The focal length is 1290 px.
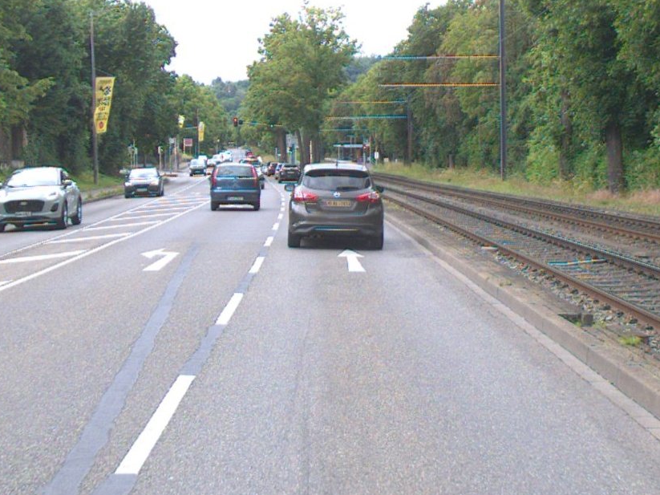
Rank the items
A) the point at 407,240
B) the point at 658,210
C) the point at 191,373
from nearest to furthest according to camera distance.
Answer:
the point at 191,373 → the point at 407,240 → the point at 658,210

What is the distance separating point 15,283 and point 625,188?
117ft

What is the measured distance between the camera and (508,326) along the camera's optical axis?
1235cm

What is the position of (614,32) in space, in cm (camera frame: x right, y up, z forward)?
(1044, 751, 4689)

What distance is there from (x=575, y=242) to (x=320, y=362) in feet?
60.8

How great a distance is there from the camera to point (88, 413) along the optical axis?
314 inches

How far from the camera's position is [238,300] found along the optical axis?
14486mm

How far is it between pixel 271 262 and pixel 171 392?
11.6 metres

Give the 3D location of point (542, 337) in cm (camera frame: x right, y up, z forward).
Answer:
(192, -77, 1169)

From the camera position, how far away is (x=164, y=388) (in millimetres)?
8821

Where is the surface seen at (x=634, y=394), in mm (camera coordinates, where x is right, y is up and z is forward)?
(2042, -936, 8704)

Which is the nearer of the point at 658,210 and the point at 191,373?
the point at 191,373

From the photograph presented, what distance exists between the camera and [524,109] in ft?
249

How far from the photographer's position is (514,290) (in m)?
14.5

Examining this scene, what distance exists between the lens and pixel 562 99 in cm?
5699

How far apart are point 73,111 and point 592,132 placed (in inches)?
1390

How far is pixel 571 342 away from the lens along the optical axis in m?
11.0

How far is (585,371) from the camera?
32.0ft

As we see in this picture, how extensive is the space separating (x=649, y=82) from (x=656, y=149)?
20.8 feet

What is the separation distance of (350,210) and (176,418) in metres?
15.1

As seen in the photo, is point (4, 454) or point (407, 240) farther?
point (407, 240)

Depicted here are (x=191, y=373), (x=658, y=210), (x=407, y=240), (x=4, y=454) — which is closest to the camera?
(x=4, y=454)
